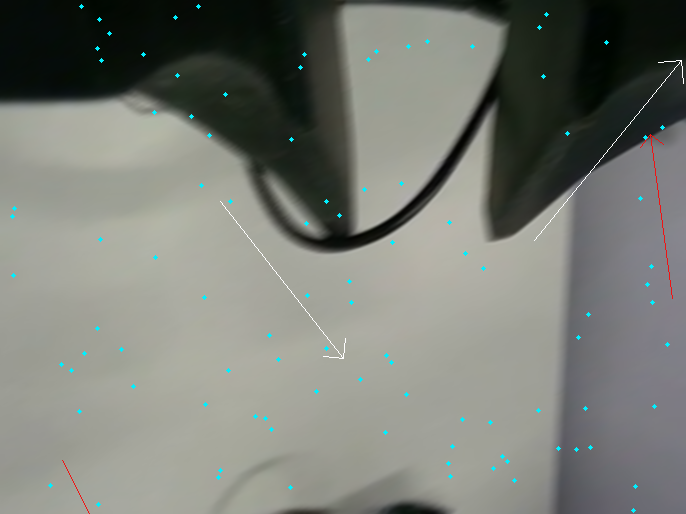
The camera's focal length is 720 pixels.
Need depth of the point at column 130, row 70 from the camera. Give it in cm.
3.6
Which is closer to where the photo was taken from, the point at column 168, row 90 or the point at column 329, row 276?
point at column 168, row 90
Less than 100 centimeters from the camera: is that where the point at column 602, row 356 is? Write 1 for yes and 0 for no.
1
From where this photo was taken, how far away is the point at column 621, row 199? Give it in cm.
76.1
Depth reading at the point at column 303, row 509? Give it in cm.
43.1
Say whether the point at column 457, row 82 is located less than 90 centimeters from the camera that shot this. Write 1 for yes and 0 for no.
1
